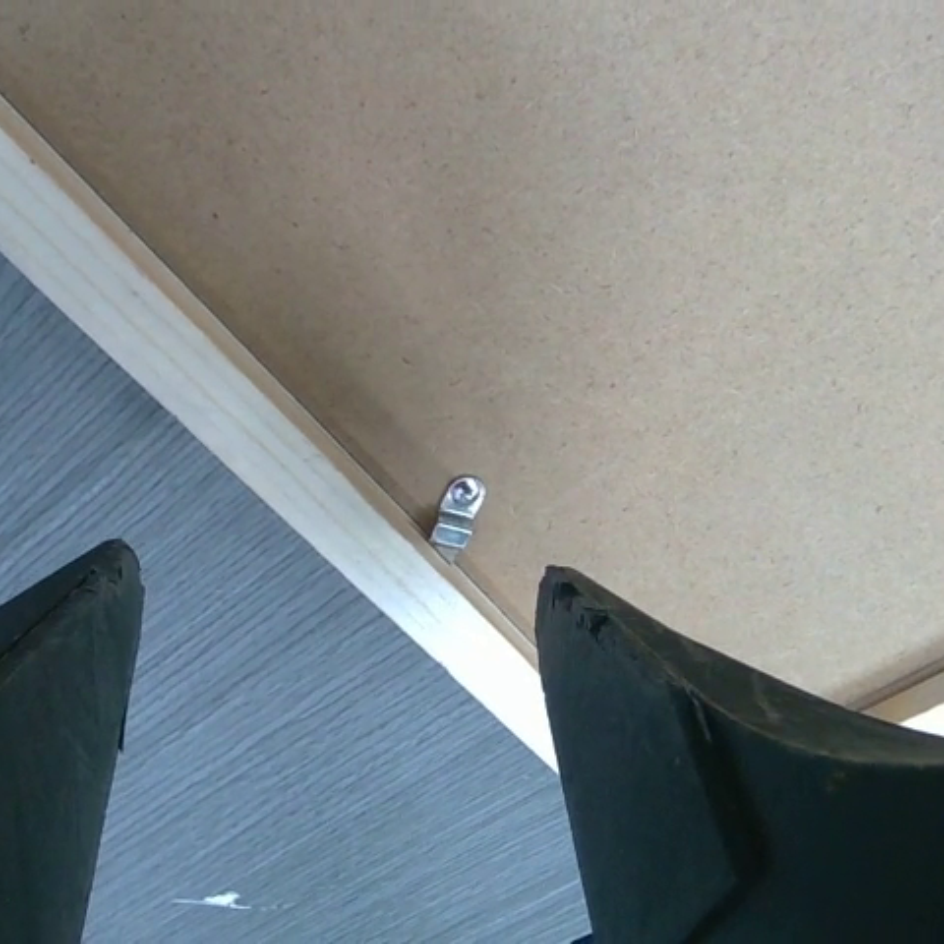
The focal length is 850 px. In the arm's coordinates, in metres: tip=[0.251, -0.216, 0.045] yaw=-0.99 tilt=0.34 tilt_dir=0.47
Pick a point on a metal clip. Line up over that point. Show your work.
Metal clip: at (465, 496)
Where the gripper would land: (337, 524)
Gap right in the picture: about 0.026 m
Gap up in the picture: about 0.000 m
Picture right, in the arm's axes = (cos(yaw), sin(yaw)) = (cos(-0.99), sin(-0.99)) = (0.549, -0.836)
Picture up, in the arm's axes = (-sin(yaw), cos(yaw)) = (0.836, 0.549)
Move = gap right * picture right + gap up * picture up = 0.026 * (0.549, -0.836) + 0.000 * (0.836, 0.549) = (0.014, -0.022) m
Target = tip + move = (0.251, -0.216) + (0.014, -0.022) = (0.265, -0.238) m
Length of the move = sqrt(0.014^2 + (-0.022)^2) = 0.026 m
Lined up already (within 0.02 m)? 0.026 >= 0.02, so no
